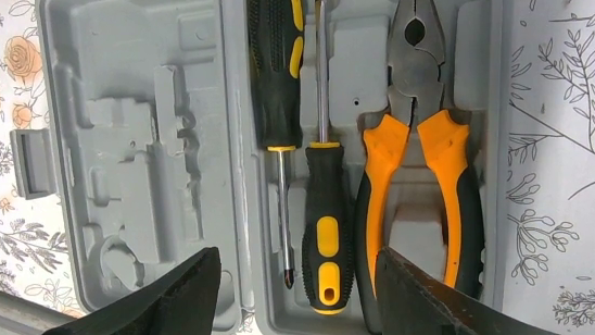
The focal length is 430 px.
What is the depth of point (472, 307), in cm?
9.2
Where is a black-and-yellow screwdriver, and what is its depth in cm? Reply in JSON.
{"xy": [276, 14], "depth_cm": 19.2}
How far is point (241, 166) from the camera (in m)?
0.22
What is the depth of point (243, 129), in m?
0.21
